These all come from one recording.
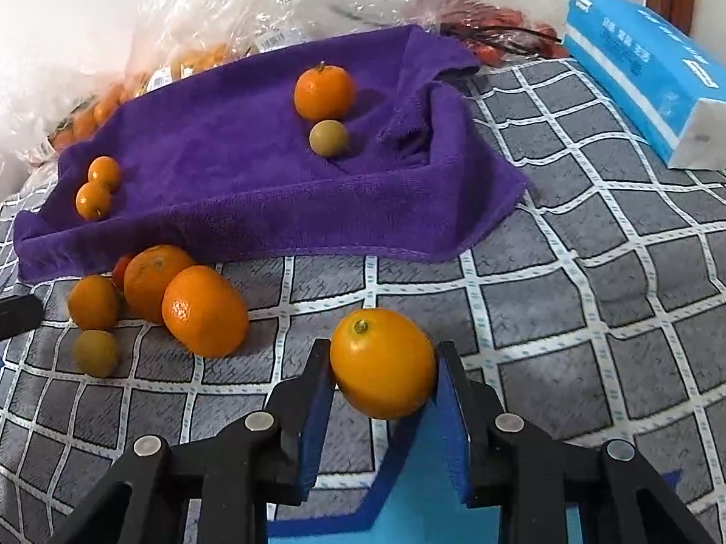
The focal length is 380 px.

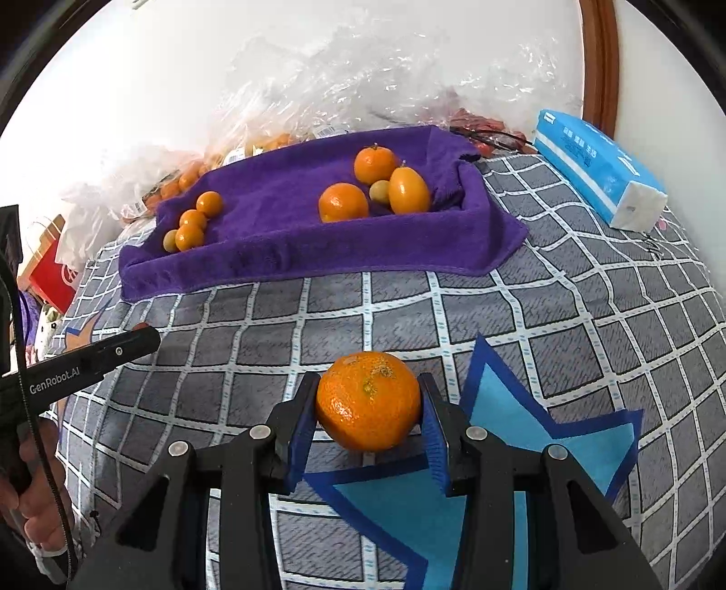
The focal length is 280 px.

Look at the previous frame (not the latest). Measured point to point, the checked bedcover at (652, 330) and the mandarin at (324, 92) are 228 millimetres apart.
